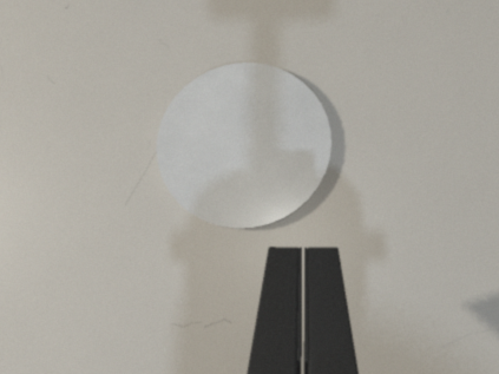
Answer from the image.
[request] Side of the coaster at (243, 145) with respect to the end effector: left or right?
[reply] left
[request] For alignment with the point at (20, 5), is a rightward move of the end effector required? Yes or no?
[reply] no
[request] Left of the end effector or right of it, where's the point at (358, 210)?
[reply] right
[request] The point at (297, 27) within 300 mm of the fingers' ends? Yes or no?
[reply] yes
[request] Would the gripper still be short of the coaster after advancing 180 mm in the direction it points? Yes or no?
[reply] no
